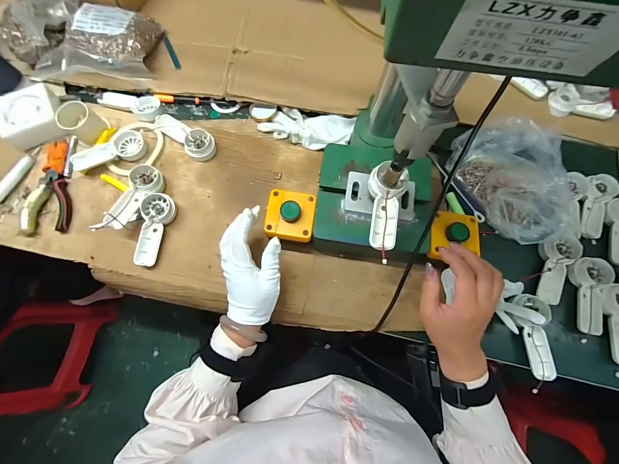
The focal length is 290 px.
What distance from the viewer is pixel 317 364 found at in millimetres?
488

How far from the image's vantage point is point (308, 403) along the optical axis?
0.358 m

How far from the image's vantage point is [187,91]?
1.711 ft

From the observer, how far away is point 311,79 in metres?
0.528

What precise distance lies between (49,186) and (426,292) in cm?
58.8

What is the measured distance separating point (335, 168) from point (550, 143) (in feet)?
1.167

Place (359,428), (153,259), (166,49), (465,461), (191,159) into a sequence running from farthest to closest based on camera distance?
1. (166,49)
2. (191,159)
3. (153,259)
4. (465,461)
5. (359,428)

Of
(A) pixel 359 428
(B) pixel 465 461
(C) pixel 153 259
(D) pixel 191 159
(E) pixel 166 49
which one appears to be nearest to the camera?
(A) pixel 359 428

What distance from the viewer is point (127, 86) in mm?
520

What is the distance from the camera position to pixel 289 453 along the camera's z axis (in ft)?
0.886

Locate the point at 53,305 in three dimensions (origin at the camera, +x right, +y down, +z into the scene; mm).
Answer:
(-832, 240, 937)

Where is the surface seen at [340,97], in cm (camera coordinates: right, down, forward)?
(5.6, -24.1, 51.8)

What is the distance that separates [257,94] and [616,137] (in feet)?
2.314

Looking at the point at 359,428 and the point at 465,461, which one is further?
the point at 465,461

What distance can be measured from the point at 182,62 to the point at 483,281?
607 mm

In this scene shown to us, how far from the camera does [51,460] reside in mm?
934

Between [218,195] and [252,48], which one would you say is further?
[252,48]

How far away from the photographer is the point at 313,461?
0.872 ft

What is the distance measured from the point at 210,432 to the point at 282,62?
1.953 feet

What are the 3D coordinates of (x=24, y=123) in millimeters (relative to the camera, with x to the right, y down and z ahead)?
(-469, -178, 475)

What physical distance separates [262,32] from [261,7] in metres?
0.075

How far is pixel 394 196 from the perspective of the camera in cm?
35.8
